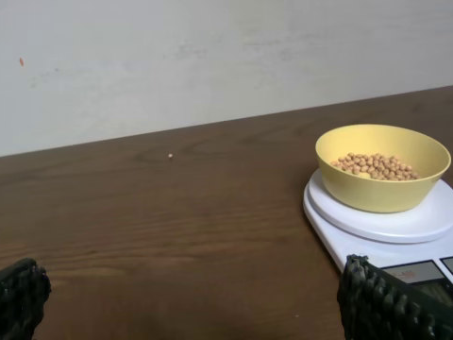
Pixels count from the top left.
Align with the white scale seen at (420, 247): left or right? right
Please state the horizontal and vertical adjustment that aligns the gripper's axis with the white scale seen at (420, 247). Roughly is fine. right by 20cm; down by 11cm
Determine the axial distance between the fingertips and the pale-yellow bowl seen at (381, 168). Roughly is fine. 23cm
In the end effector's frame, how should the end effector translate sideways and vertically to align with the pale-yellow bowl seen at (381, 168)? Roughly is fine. right by 20cm; down by 7cm
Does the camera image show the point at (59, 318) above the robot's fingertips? no
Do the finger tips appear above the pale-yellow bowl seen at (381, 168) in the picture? no
